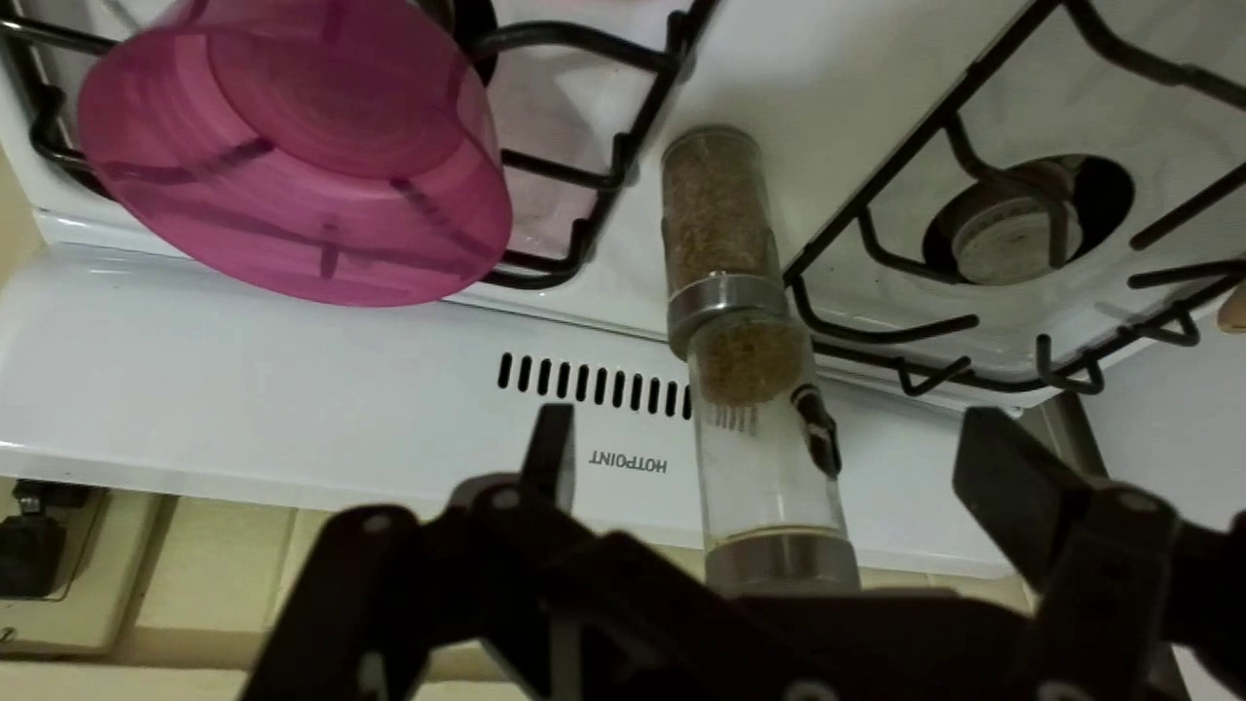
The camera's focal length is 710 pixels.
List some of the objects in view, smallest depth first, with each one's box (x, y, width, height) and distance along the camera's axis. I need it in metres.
clear glass spice jar: [663, 127, 197, 469], 0.214 m
black stove grate: [0, 0, 718, 290], 0.244 m
pink plastic bowl: [79, 0, 433, 307], 0.262 m
white gas stove: [0, 0, 1246, 574], 0.350 m
black stove grate: [784, 0, 462, 397], 0.409 m

